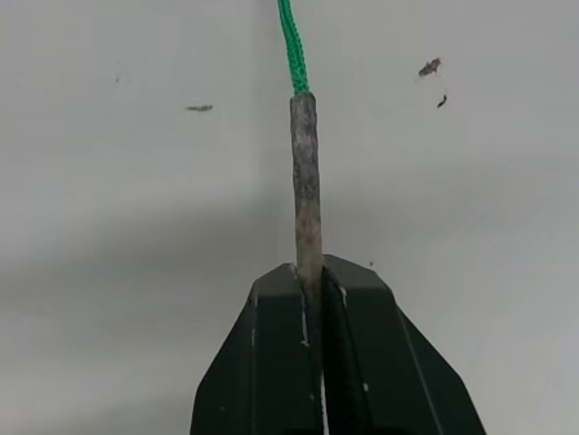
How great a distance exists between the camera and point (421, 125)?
0.13 metres

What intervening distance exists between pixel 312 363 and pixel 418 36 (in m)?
0.10

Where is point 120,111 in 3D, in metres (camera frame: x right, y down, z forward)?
(-0.039, -0.024, 0.115)

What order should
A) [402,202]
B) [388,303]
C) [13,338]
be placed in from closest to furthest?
[388,303]
[13,338]
[402,202]

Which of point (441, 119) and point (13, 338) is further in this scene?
point (441, 119)

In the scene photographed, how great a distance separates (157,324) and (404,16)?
100 mm

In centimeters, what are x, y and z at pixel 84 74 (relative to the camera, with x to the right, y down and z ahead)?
(-4.7, -3.3, 11.4)

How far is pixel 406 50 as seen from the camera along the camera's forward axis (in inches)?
5.27

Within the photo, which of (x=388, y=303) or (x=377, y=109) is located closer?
(x=388, y=303)

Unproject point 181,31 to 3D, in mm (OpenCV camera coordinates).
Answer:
(-26, -44, 121)

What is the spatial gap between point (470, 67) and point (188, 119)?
2.99 inches

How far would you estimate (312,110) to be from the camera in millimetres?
104

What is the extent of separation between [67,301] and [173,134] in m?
0.04

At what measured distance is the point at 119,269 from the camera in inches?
4.34

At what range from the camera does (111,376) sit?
0.350ft

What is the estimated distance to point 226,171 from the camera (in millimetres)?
119

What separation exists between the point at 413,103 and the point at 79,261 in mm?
90

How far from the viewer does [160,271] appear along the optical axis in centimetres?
11.2

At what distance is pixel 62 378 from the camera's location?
0.10m

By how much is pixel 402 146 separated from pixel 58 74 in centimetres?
8.4

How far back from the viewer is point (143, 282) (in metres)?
0.11

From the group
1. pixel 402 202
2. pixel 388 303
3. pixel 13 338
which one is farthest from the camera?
pixel 402 202
